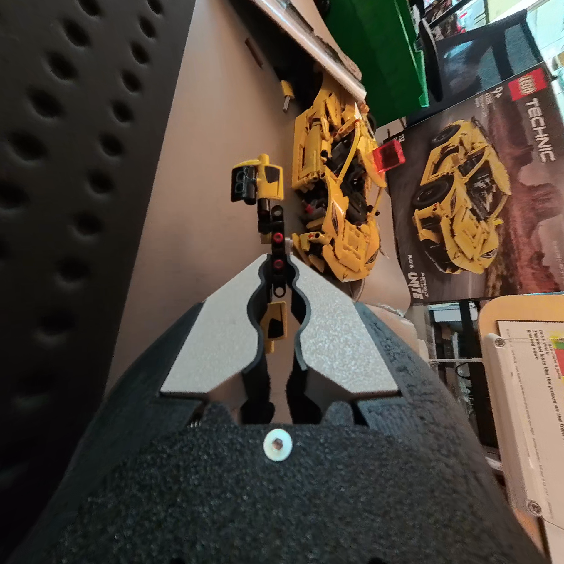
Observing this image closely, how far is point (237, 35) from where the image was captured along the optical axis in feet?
0.760

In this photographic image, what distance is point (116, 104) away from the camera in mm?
119

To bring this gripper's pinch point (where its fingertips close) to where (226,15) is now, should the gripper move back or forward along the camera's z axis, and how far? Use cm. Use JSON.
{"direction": "forward", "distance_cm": 7.2}

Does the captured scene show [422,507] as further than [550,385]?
No

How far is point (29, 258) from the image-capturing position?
0.087 metres

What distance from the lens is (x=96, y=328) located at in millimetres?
102

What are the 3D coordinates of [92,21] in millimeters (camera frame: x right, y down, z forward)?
(-91, -126, 115)

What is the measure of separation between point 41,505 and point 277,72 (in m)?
0.377

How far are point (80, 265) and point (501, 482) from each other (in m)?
0.561

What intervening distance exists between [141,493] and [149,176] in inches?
5.56

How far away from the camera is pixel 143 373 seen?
6.8 cm

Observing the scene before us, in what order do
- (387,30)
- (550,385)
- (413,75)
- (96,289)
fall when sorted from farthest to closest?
(413,75) → (387,30) → (550,385) → (96,289)

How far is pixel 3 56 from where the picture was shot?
0.290 ft

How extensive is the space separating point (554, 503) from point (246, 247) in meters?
0.467

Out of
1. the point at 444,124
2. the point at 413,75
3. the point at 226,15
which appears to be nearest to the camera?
the point at 226,15

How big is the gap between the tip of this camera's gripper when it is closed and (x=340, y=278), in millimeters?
117

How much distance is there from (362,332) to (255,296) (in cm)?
4.4

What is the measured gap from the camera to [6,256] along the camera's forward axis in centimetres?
8.3

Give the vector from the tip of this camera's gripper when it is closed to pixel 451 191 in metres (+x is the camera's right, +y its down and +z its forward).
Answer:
(0.325, -0.157, 0.301)

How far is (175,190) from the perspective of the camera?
15.8 centimetres

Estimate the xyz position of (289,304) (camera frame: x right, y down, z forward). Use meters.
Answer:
(0.007, 0.021, 0.223)

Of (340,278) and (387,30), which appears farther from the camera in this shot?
(387,30)

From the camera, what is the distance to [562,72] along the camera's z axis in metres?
3.711

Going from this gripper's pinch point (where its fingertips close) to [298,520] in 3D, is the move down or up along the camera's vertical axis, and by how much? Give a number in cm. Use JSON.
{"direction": "down", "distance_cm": 5.5}

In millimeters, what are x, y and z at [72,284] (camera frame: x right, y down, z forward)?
(-86, 1, 97)

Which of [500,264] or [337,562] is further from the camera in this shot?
[500,264]

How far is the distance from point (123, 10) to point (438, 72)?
98.7cm
